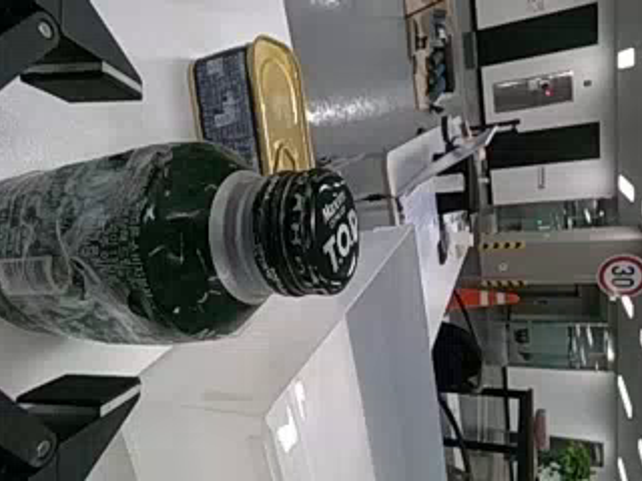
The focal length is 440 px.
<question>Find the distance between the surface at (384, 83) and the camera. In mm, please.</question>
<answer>around 3630 millimeters</answer>
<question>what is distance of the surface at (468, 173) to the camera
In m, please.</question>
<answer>around 1.316 meters</answer>
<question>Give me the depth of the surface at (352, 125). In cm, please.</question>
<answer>around 306.3 centimeters</answer>
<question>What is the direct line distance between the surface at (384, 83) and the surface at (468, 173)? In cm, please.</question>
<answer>around 257.4 centimeters</answer>
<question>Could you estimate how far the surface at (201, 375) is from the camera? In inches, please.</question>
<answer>around 8.0 inches</answer>
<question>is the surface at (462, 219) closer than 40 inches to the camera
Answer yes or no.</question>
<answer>no</answer>
